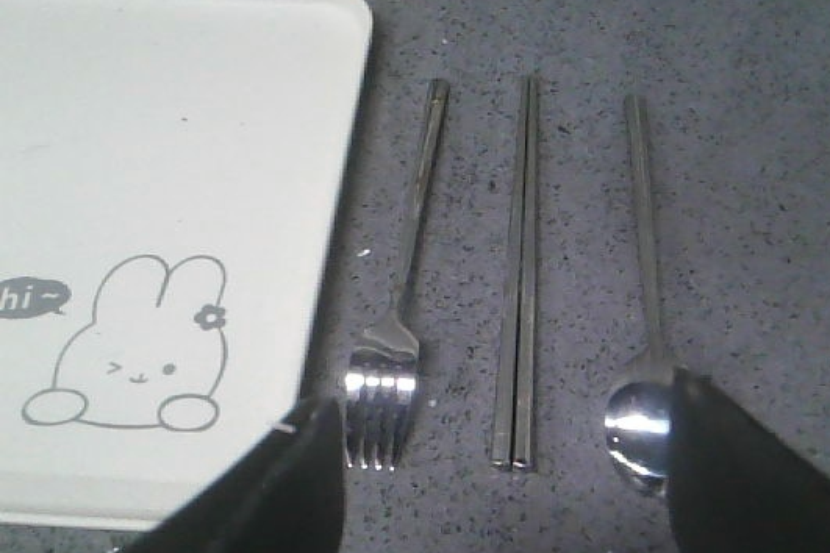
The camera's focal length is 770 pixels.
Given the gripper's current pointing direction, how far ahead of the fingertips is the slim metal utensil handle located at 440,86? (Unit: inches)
I'd say 10.5 inches.

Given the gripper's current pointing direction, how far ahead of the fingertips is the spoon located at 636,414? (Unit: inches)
I'd say 5.4 inches.

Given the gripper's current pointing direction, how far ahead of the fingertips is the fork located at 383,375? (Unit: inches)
I'd say 5.7 inches.

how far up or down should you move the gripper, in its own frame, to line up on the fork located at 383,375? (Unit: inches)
Shift 2.9 inches down.

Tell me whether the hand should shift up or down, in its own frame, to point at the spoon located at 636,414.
Move the gripper down.

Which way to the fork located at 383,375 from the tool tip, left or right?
Left, I think.

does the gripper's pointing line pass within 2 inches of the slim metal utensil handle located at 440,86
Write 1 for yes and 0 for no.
1

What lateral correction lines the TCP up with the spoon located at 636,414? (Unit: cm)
For the spoon located at 636,414: 4.6 centimeters right.

